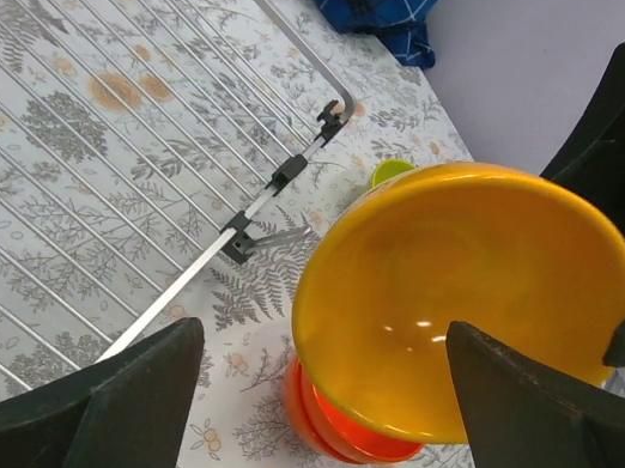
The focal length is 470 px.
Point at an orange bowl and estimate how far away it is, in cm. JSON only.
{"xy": [346, 442], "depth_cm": 30.6}
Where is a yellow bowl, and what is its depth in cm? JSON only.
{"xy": [493, 248], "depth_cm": 18.3}
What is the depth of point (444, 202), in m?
0.17
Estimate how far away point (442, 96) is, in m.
0.77
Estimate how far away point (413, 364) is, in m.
0.20
